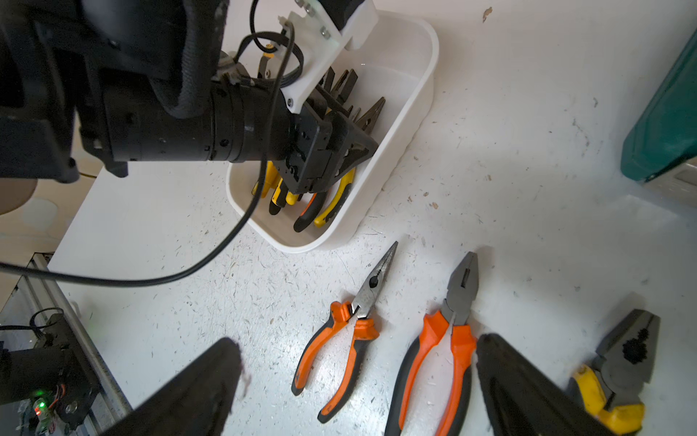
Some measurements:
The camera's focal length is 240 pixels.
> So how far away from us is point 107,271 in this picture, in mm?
415
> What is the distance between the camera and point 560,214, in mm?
204
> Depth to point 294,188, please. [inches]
8.1
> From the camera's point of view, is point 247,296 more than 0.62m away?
Nope
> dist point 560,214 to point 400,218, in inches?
5.3
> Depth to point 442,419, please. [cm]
19.7
